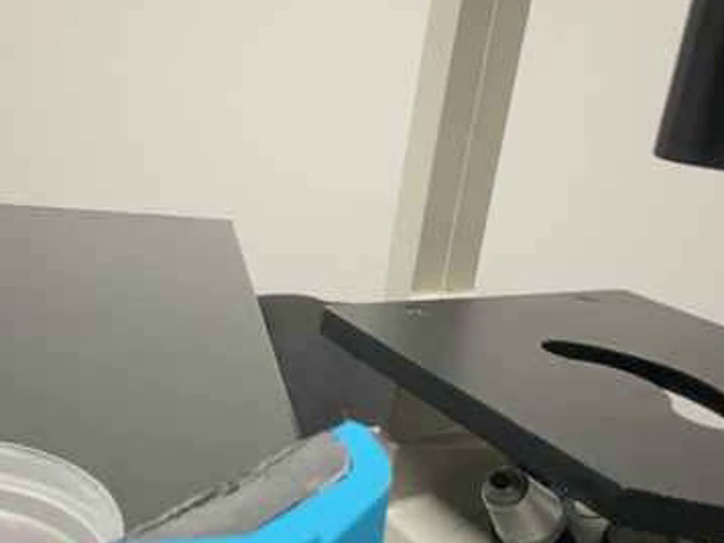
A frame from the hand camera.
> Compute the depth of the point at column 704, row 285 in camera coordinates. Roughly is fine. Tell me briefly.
Close to 120cm.
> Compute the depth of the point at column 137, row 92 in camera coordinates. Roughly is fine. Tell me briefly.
Close to 106cm.
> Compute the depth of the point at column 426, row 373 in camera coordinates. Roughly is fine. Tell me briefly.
Close to 31cm.
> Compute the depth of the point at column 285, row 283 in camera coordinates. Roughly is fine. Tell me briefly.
Close to 115cm.
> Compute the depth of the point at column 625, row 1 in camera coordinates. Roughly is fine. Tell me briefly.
Close to 110cm.
